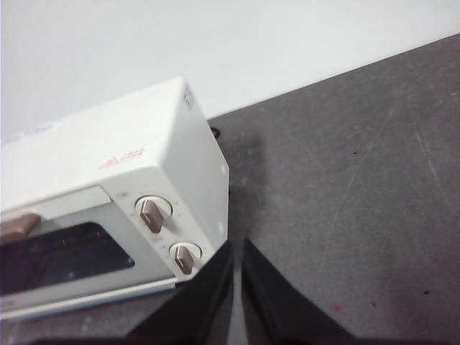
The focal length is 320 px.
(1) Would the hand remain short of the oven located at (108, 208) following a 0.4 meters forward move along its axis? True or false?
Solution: False
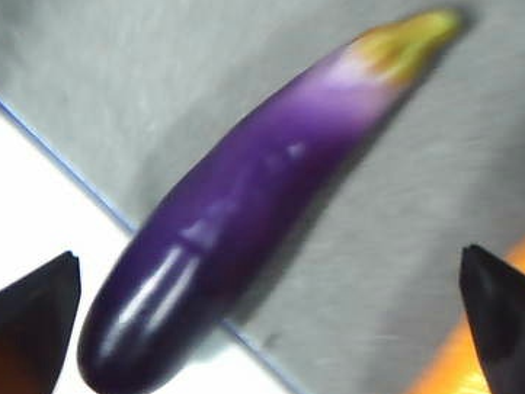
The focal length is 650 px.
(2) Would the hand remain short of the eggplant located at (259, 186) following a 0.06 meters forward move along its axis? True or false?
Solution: True
